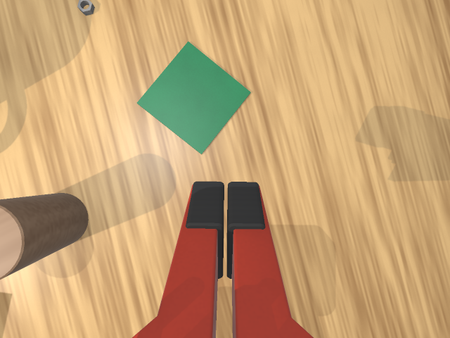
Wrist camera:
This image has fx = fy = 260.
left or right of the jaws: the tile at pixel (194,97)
left
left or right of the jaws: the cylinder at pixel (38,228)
left
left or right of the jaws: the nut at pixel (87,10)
left
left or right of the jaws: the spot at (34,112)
left
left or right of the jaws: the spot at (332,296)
right
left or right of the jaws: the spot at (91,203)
left
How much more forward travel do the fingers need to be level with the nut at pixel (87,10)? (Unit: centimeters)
approx. 16.4 cm
